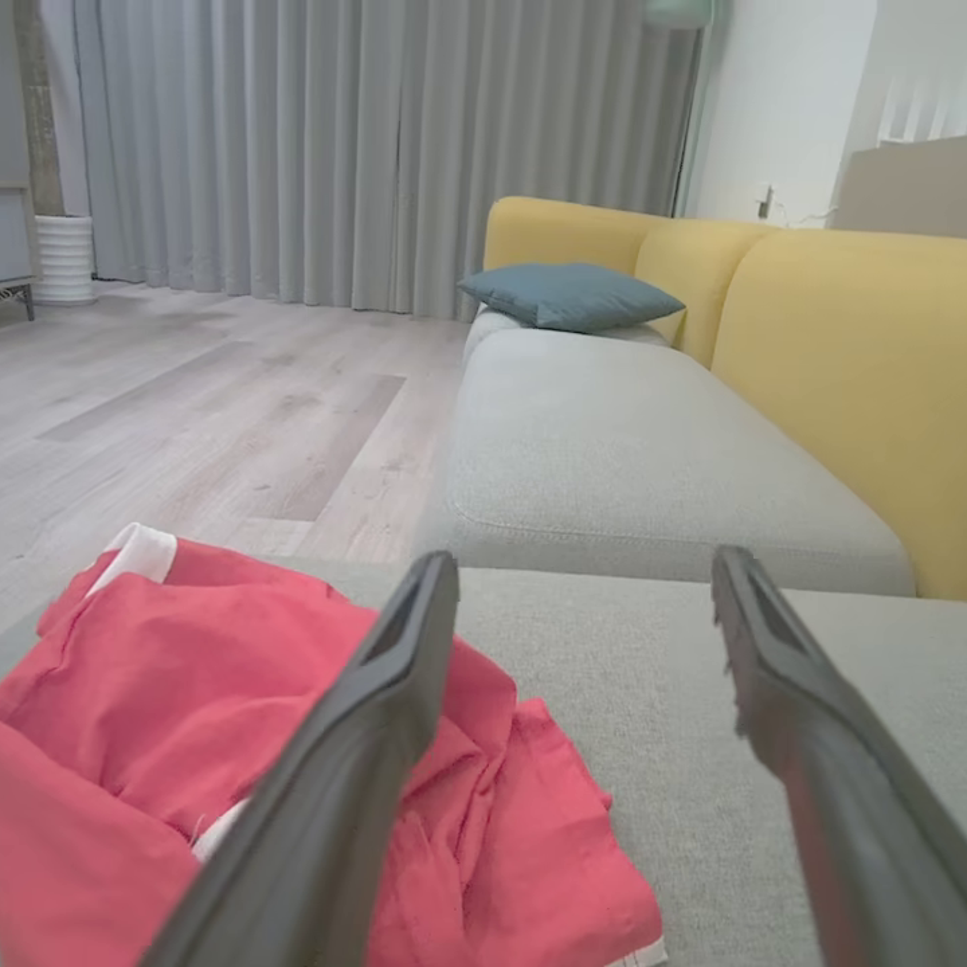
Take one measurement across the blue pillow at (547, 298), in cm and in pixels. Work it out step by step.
Actual span ~ 55.8 cm
Endpoints: (476, 298), (674, 298)
Span in the image = 674 - 476 = 198 px
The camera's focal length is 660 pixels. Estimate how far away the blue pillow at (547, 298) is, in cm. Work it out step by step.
Depth = focal length * actual span / span in the image = 660 * 55.8 / 198 = 186.0 cm
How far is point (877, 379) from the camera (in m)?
0.932
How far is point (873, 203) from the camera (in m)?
1.598
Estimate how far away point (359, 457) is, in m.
1.644
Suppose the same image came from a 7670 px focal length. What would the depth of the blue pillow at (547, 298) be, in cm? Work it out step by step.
Depth = focal length * actual span / span in the image = 7670 * 55.8 / 198 = 2161.5 cm
